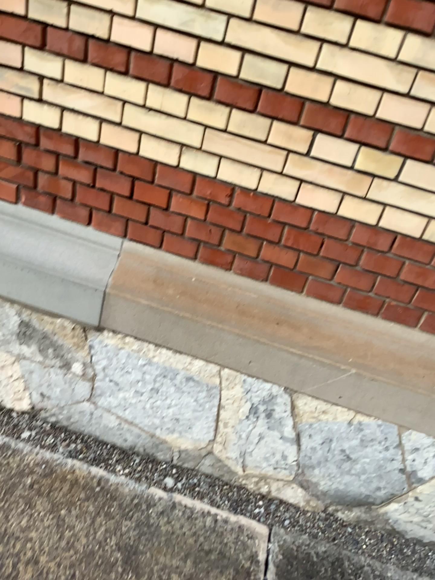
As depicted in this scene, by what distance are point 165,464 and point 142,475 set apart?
4.0 inches

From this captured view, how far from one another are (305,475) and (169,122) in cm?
135

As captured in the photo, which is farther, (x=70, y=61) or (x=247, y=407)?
(x=247, y=407)

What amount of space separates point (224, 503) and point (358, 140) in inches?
53.9

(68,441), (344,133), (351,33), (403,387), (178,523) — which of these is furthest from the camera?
(68,441)

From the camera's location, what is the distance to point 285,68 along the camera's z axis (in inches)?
49.9

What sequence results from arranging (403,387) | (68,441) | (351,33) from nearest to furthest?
(351,33)
(403,387)
(68,441)

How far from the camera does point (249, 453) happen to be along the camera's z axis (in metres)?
1.81

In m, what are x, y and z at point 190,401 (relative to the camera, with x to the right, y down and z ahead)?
(-0.10, 0.43, 1.75)

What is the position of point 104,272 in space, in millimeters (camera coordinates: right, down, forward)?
(-381, -40, 1612)

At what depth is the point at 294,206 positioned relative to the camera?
1.43 m

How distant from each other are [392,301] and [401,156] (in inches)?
18.1

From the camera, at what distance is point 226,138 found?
139cm

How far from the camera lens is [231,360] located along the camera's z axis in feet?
5.29

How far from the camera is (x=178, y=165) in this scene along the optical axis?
1.45 metres

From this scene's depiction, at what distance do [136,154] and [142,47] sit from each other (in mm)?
296

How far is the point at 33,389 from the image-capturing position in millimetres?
1876

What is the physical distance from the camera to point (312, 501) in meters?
1.84

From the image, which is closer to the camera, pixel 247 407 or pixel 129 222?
pixel 129 222

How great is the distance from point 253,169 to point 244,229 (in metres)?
0.19

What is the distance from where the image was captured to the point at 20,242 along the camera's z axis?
1630 millimetres

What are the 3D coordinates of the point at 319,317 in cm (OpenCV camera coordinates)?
(34, 11, 158)

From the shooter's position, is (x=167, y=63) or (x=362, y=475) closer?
(x=167, y=63)
